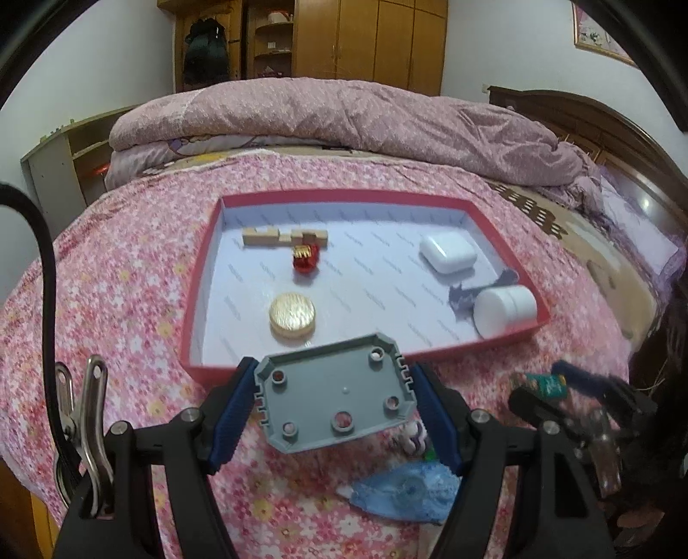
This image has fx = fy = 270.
what depth is pixel <269, 342> at
No need to be exact. Reply in plain English.
Answer: Looks like 170 mm.
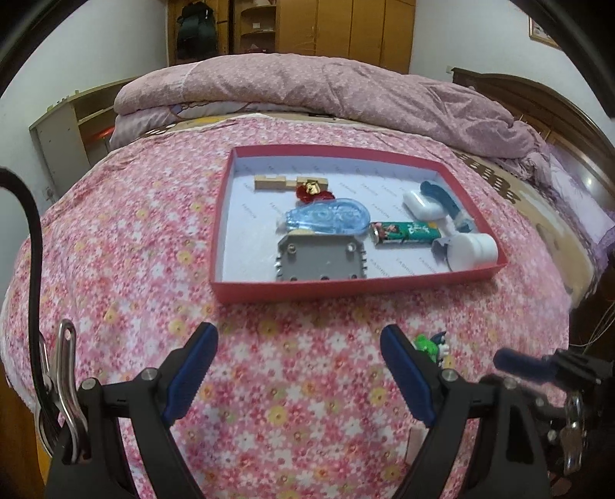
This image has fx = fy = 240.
what depth is pixel <260, 304> at
No need to be exact. Reply in plain English.
Answer: Looks like 166 mm.
